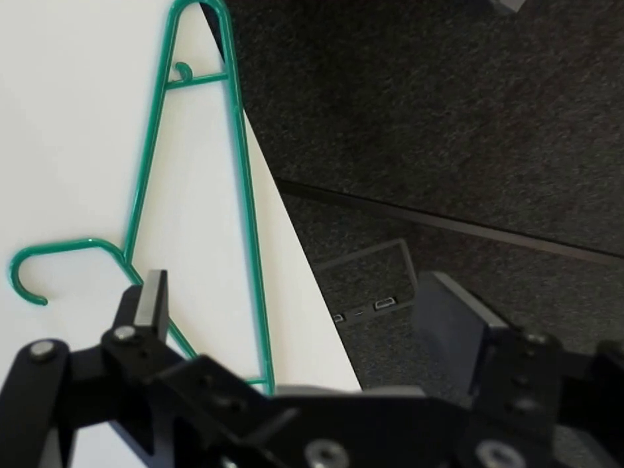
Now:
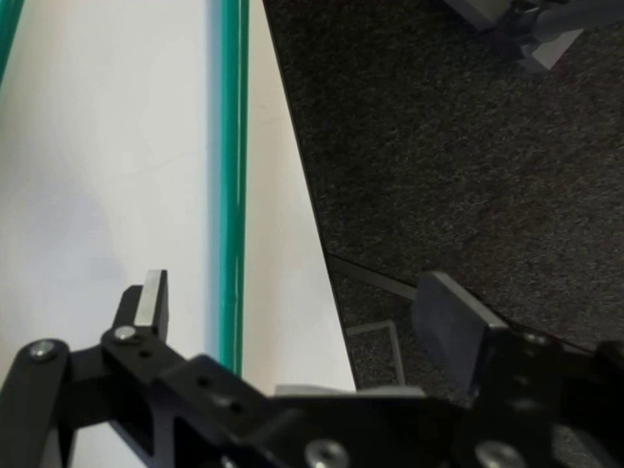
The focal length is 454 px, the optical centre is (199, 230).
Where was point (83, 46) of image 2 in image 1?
[179, 154]
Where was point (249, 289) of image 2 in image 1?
[262, 244]
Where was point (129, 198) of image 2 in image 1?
[205, 212]
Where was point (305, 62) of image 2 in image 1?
[306, 33]
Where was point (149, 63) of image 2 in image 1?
[207, 157]
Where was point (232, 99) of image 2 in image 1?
[244, 169]
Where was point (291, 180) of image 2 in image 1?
[273, 196]
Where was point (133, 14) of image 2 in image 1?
[198, 139]
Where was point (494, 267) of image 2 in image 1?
[487, 183]
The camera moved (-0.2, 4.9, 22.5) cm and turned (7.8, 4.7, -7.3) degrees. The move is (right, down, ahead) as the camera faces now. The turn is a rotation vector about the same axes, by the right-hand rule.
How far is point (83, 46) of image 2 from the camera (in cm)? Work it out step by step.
In image 1: (179, 154)
Lens distortion: small
With the camera's turn undone = (179, 154) rotated by (-7.8, -4.7, 7.3) degrees = (148, 212)
Parallax in y = 212 − 46 = 166 px
Pixels from centre = 212 − 230 = -18 px
Depth = (focal length × move down − pixels from centre × move ahead) / parallax = (454 × 4.9 − (-18) × 22.5) / 166 = (2224.6 − (-405)) / 166 = 2629.6 / 166 = 15.8 cm
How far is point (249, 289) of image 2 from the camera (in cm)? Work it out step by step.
In image 1: (262, 244)
Lens distortion: small
With the camera's turn undone = (262, 244) rotated by (-7.8, -4.7, 7.3) degrees = (219, 312)
Parallax in x = 219 − 249 = -30 px
Pixels from centre = 219 − 199 = 20 px
Depth = (focal length × move right − pixels from centre × move ahead) / parallax = (454 × (-0.2) − 20 × 22.5) / (-30) = (-90.8 − 450) / (-30) = -540.8 / (-30) = 18.0 cm
